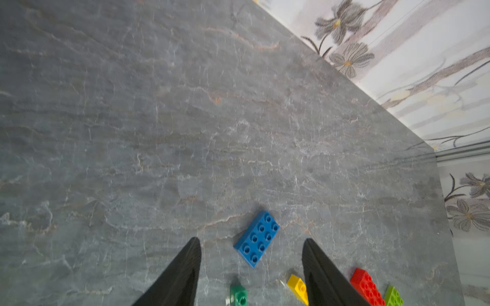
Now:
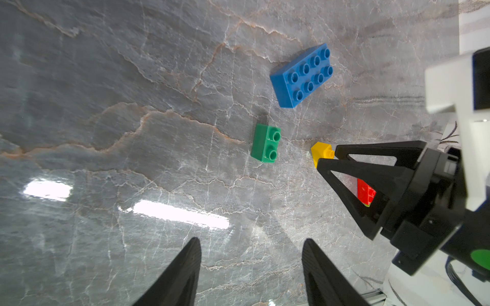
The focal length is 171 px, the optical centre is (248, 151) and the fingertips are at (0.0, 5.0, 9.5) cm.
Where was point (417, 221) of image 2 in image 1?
out of view
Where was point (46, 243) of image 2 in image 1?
out of view
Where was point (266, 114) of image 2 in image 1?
[237, 275]
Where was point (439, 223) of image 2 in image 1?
out of view
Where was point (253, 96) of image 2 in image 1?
[223, 267]
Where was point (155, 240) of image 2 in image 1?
out of view
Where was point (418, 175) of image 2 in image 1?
out of view
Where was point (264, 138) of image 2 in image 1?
[234, 304]
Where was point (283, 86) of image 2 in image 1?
[242, 255]
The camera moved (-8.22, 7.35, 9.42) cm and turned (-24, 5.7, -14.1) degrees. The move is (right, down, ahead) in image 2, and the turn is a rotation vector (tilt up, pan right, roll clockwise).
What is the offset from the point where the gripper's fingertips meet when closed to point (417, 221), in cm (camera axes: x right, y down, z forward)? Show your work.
In image 1: out of view, so can't triangulate
Depth by eye ≈ 12.9 cm
Right of the camera ≈ 12.7 cm
Down from the camera ≈ 5.0 cm
From the fingertips = (right, down, depth) - fingertips = (12.7, 5.0, 12.9) - (0.0, 5.0, 9.5) = (12.7, 0.0, 3.4) cm
If I closed now, would that point be between the fingertips? no
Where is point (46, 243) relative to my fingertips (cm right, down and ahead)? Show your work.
In image 1: out of view, so can't triangulate
Depth by eye ≈ 10.2 cm
Right of the camera ≈ -12.1 cm
Down from the camera ≈ 5.2 cm
From the fingertips = (right, down, depth) - fingertips = (-12.1, 5.2, 10.2) - (0.0, 5.0, 9.5) = (-12.1, 0.2, 0.7) cm
If I closed now, would that point be between the fingertips? no
